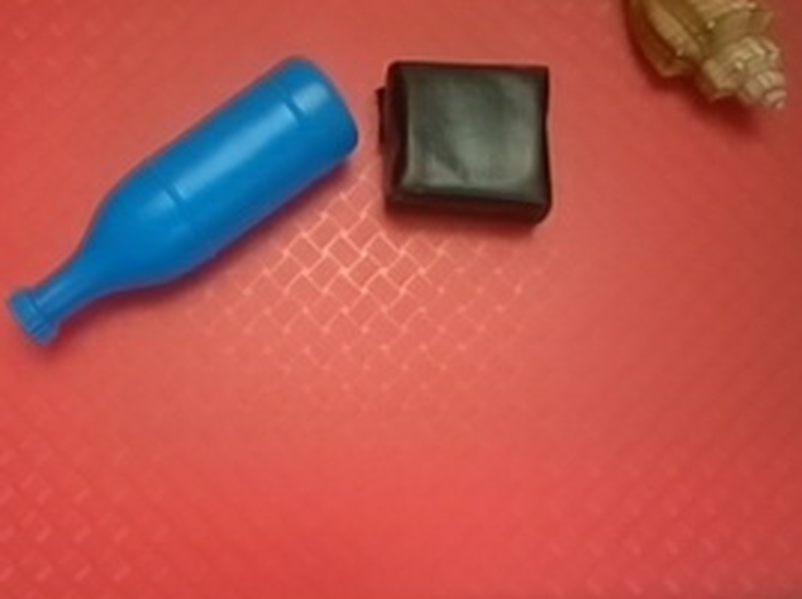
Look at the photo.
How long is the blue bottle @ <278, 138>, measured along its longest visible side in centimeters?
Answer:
11.6 cm
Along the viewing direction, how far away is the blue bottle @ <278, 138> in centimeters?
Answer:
28.7 cm
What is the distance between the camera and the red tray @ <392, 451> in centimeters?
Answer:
30.0 cm
